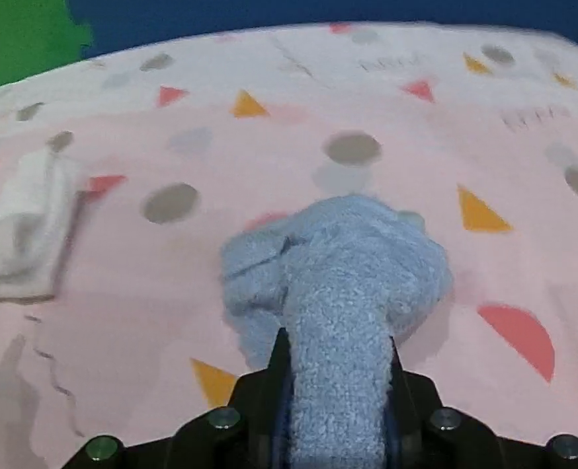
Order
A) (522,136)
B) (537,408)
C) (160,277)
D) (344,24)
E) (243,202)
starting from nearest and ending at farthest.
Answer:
(537,408), (160,277), (243,202), (522,136), (344,24)

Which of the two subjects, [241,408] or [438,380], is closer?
[241,408]

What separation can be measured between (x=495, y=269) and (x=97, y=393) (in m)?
0.173

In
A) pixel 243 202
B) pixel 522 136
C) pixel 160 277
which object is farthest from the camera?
pixel 522 136

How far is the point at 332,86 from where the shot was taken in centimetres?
27.8

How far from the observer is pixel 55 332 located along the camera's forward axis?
0.160m

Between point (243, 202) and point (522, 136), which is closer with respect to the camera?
point (243, 202)

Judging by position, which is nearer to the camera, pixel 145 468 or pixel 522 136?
pixel 145 468

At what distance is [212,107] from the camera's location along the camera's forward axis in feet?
0.902

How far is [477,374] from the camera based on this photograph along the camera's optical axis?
12.7 centimetres

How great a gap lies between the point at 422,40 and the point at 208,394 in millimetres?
341

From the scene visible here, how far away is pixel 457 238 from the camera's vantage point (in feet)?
0.562

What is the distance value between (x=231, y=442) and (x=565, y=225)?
18.5 centimetres

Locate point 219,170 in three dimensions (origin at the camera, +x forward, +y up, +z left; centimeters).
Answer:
(22.4, 3.6, 3.9)

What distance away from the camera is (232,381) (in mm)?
139

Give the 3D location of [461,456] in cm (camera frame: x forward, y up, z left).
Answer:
(6.0, -4.0, -3.0)

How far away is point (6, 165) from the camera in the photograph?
0.269 meters

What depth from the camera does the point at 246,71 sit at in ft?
1.012

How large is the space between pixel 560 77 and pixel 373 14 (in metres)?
0.192

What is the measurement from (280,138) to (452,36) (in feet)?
0.754

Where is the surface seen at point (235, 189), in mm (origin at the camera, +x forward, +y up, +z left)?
(211, 23, 28)

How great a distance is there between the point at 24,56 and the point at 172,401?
1.578 ft

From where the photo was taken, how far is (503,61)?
0.301 metres
